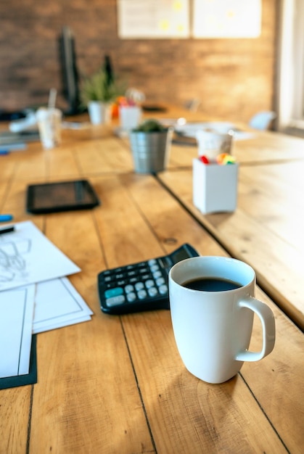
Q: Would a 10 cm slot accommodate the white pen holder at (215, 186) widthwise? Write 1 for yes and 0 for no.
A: 1
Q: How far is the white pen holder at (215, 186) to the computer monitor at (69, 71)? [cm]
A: About 182.7 cm apart.
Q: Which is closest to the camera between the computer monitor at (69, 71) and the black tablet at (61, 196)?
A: Closer: the black tablet
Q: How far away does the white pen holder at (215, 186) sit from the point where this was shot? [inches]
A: Looks like 47.9 in.
